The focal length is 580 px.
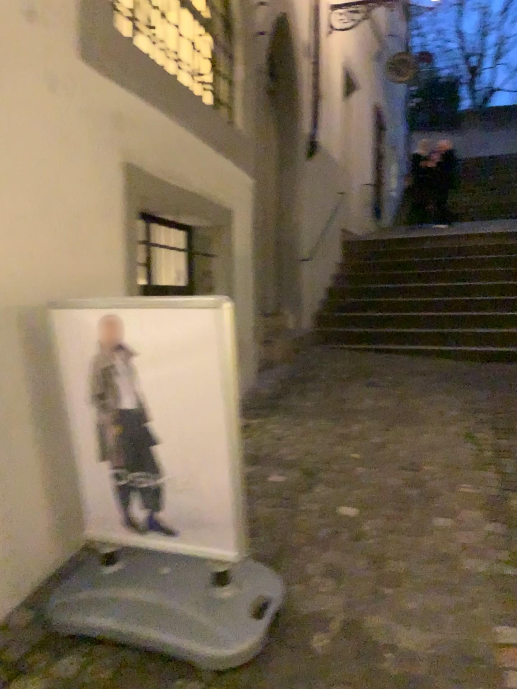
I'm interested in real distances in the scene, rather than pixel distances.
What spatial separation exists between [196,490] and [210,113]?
2768 mm

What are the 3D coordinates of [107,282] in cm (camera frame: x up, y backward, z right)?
(25, -264, -68)

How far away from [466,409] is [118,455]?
115 inches

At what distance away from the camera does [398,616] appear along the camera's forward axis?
6.46 feet

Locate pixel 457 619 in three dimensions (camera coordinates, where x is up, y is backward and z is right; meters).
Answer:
(-0.96, -1.96, 0.68)

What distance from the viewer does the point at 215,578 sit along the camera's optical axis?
1.95 m

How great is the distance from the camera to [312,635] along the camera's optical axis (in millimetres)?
1891

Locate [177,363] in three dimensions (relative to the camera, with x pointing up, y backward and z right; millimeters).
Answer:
(-84, -1841, -254)

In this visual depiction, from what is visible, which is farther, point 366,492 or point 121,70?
point 366,492

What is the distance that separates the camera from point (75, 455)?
2.35 metres

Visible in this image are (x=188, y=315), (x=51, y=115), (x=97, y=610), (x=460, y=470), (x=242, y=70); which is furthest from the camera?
(x=242, y=70)

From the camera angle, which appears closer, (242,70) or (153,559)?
(153,559)

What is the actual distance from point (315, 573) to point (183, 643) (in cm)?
64

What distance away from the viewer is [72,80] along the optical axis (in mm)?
2332

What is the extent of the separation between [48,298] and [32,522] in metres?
0.84

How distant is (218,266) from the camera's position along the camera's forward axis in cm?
436

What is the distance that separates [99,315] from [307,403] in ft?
8.97

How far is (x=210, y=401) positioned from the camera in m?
1.84

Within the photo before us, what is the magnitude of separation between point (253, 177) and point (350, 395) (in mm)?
1981

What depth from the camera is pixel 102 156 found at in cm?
256

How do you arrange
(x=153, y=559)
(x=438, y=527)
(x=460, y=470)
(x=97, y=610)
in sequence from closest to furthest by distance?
(x=97, y=610)
(x=153, y=559)
(x=438, y=527)
(x=460, y=470)

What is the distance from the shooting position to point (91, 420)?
206 cm
